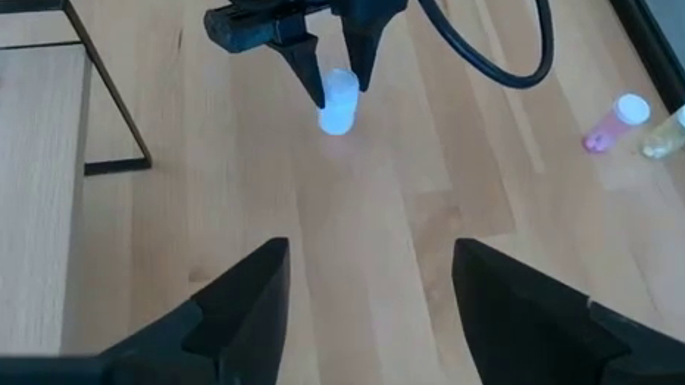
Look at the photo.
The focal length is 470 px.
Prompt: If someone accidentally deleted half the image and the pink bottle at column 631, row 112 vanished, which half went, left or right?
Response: right

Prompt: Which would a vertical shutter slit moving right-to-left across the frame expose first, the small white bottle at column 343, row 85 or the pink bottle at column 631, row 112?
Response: the pink bottle

